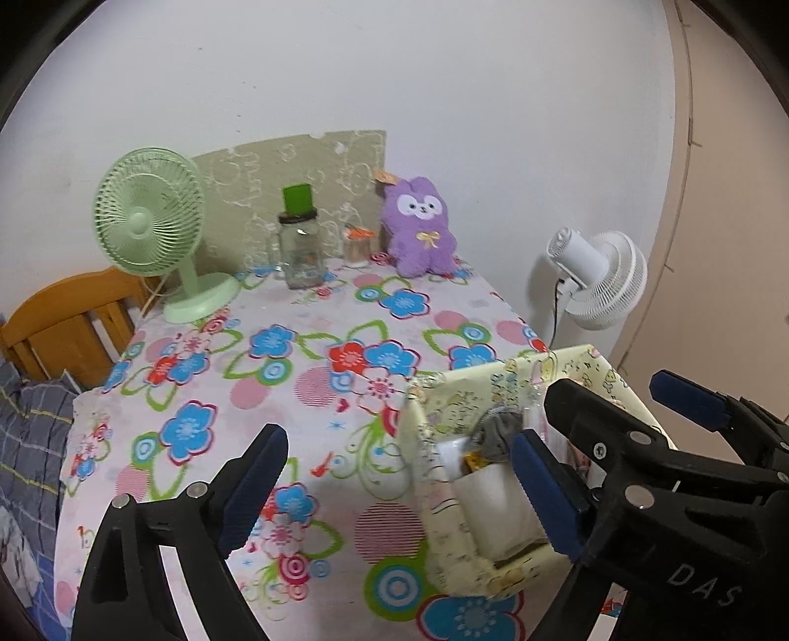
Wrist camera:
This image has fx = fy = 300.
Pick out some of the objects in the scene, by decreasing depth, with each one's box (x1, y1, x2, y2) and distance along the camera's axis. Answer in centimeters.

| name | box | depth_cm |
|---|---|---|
| white fan | [547, 227, 647, 330] | 61.5 |
| small glass jar | [343, 225, 375, 269] | 55.8 |
| purple plush toy | [381, 177, 457, 278] | 53.7 |
| small glass jar | [278, 210, 325, 289] | 50.2 |

